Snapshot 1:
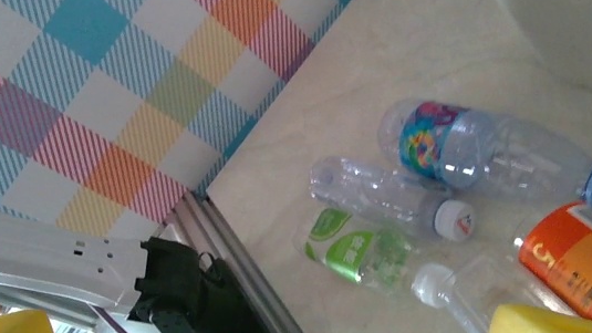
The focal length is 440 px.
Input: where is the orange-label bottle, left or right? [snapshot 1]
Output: Right.
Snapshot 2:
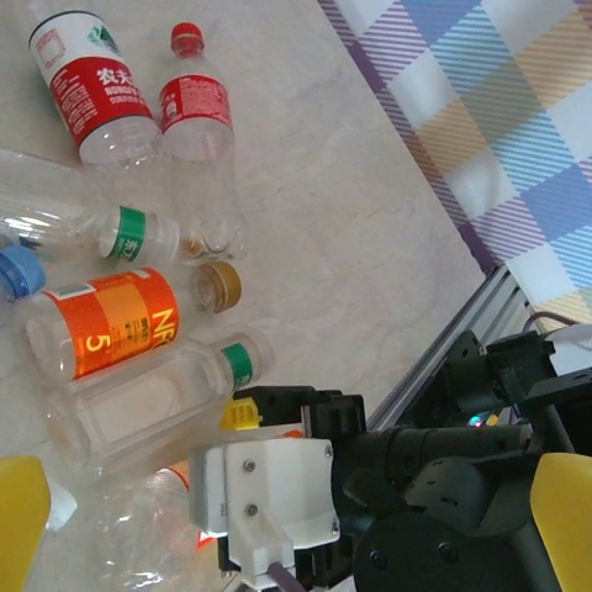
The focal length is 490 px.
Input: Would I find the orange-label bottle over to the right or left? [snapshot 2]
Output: Left.
